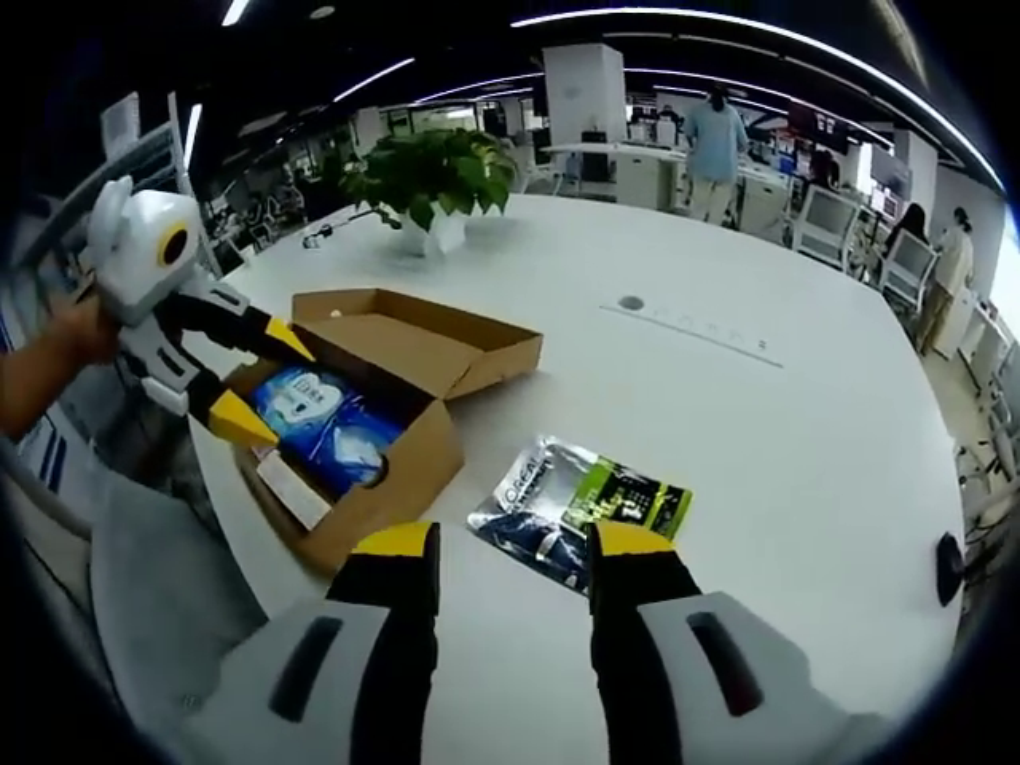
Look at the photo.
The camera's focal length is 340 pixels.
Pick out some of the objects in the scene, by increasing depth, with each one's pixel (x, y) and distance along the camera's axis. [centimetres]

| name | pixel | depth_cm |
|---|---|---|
| silver foil packet | [541, 512] | 26.4 |
| cardboard box | [491, 372] | 28.6 |
| blue plastic package | [319, 419] | 31.1 |
| green potted plant | [424, 185] | 55.9 |
| white office desk | [647, 177] | 242.6 |
| gray chair | [547, 176] | 364.7 |

